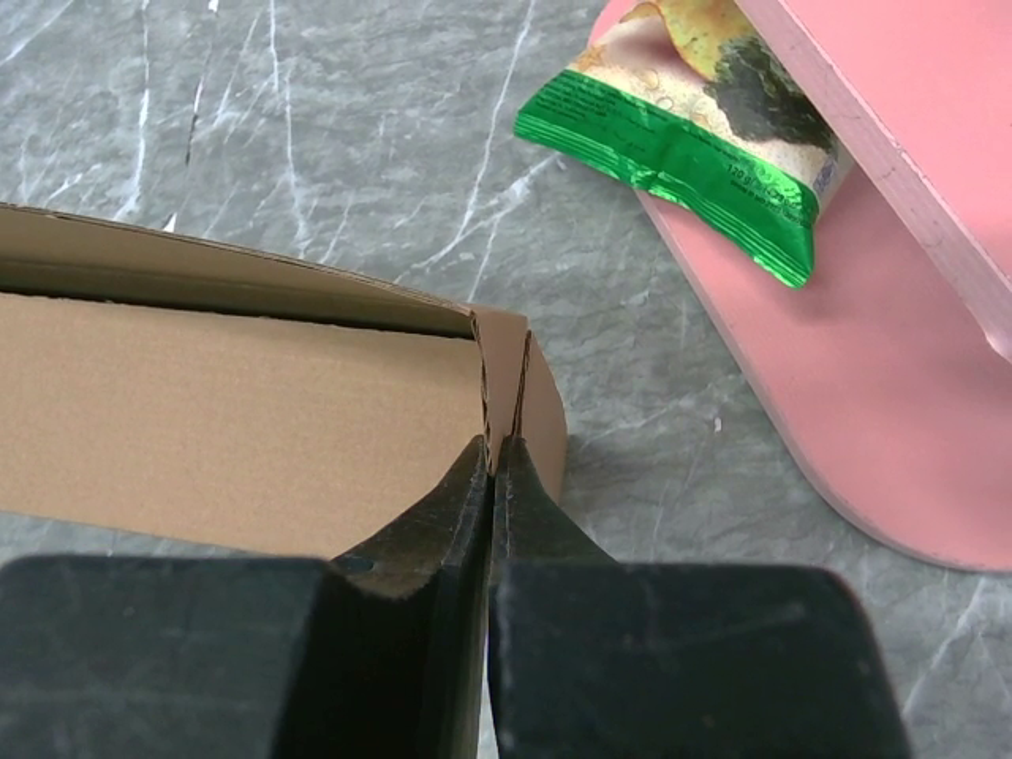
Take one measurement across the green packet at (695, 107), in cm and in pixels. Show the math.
Actual size ≈ 14.2 cm
Edge pixels: (589, 48), (839, 187)
Size in pixels = √((839 - 589)² + (187 - 48)²) = 286 px
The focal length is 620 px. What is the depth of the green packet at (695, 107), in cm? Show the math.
Distance from the camera = focal length × actual size / size in pixels = 620 × 14.2 / 286 = 30.8 cm
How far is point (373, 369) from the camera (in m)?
0.159
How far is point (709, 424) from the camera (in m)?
0.332
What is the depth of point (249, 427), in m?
0.161
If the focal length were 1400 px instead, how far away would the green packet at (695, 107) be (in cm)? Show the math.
Distance from the camera = focal length × actual size / size in pixels = 1400 × 14.2 / 286 = 69.5 cm
